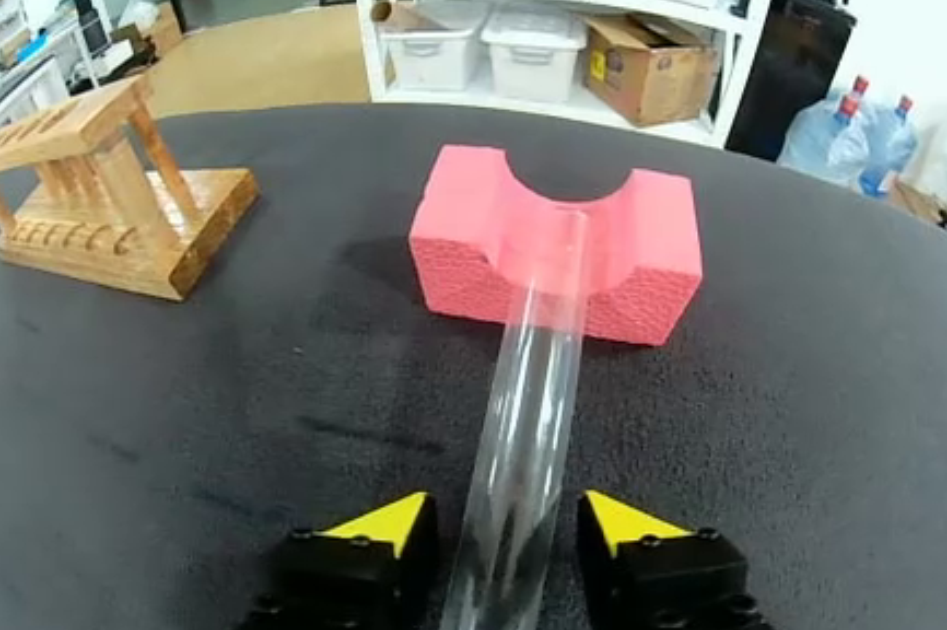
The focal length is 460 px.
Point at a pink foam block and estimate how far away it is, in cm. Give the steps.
Position in the image: (475, 261)
Edge pixels: (413, 224), (703, 266)
Span in pixels = sqrt((703 - 413)^2 + (266 - 224)^2) = 293 px
Actual span: about 8.0 cm
Depth = focal length * actual span / span in pixels = 460 * 8.0 / 293 = 12.6 cm
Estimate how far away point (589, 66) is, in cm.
130.9
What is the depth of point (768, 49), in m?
1.111
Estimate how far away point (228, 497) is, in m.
0.112
